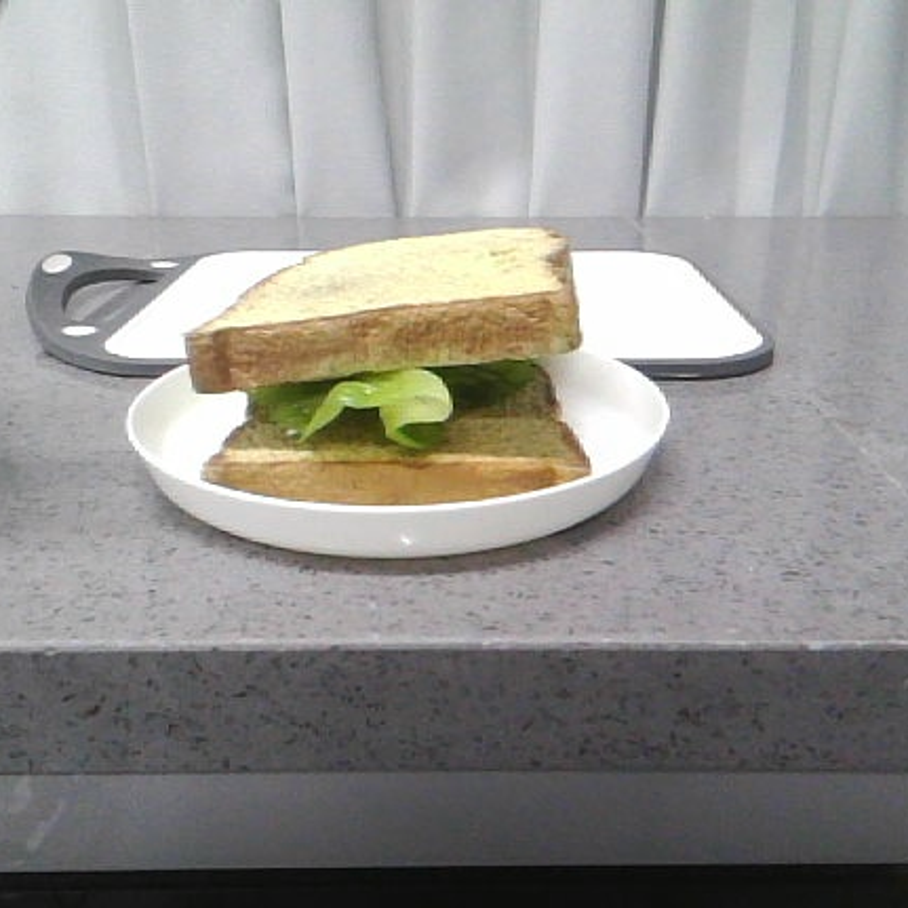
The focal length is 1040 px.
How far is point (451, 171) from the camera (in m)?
0.83
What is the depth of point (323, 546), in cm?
28.7
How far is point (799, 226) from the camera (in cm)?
86.3
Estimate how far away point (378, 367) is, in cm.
29.9
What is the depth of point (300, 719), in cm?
26.6
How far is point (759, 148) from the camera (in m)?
0.84
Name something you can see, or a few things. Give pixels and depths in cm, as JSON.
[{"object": "green lettuce leaf", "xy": [306, 407], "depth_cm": 31.6}, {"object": "white round plate", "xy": [173, 428], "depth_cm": 37.1}]
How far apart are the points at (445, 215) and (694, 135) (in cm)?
20.6
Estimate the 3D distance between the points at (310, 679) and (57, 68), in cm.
73.9
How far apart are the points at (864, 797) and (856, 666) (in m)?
0.06
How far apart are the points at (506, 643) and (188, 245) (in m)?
0.68
